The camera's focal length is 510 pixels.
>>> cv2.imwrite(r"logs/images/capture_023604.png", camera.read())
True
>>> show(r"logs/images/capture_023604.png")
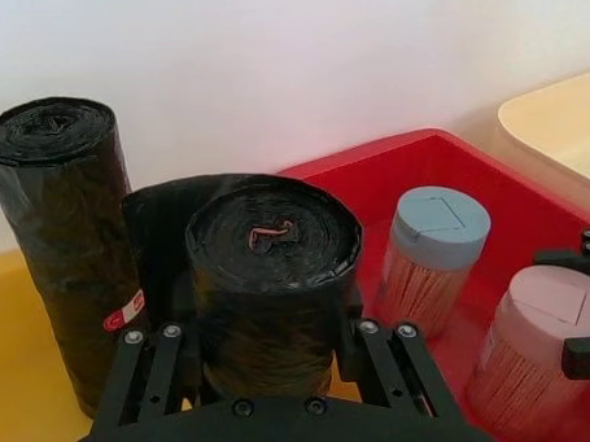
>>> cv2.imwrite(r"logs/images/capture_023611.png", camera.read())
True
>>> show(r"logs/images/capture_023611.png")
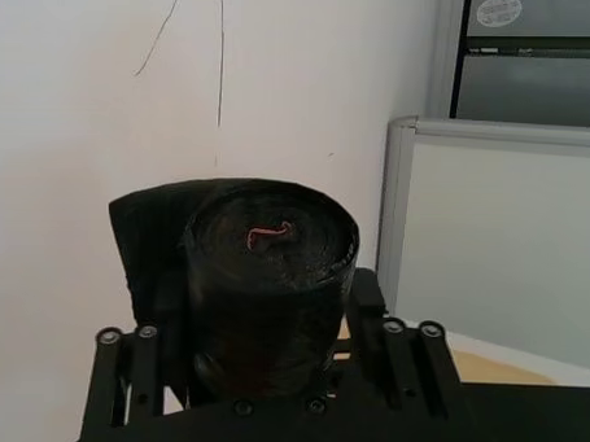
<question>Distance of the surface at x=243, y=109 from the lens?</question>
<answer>37.6 centimetres</answer>
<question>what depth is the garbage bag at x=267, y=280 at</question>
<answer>13.9 centimetres</answer>
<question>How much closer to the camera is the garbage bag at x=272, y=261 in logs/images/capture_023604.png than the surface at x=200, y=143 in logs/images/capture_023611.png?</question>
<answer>18.8 centimetres</answer>
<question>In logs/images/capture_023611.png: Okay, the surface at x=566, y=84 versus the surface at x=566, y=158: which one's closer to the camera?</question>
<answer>The surface at x=566, y=158</answer>
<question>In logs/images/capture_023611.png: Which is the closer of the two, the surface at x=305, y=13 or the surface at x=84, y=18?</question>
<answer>The surface at x=84, y=18</answer>
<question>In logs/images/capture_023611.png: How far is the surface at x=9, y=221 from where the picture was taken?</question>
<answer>21.2 centimetres</answer>
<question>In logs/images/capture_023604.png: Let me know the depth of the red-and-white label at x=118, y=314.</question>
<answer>21.2 centimetres</answer>
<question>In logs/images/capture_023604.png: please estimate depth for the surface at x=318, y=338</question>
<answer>15.0 centimetres</answer>
